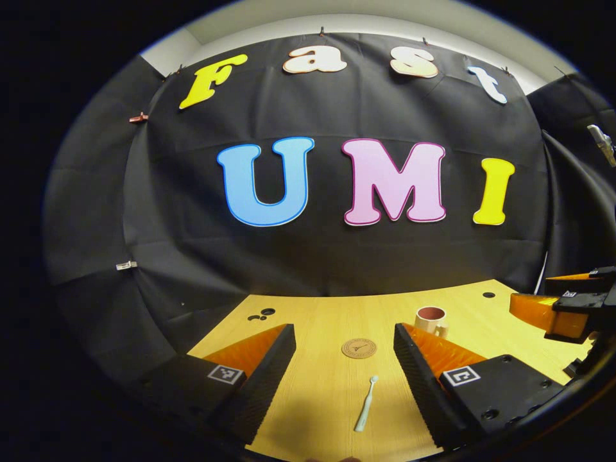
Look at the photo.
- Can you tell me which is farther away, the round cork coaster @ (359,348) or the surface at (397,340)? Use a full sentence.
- As for the round cork coaster @ (359,348) and the surface at (397,340), the farther away is the round cork coaster @ (359,348).
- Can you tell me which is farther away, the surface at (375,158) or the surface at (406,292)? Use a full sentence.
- As for the surface at (375,158) and the surface at (406,292), the farther away is the surface at (406,292).
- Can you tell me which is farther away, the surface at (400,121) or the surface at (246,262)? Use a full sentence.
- As for the surface at (400,121) and the surface at (246,262), the farther away is the surface at (246,262).
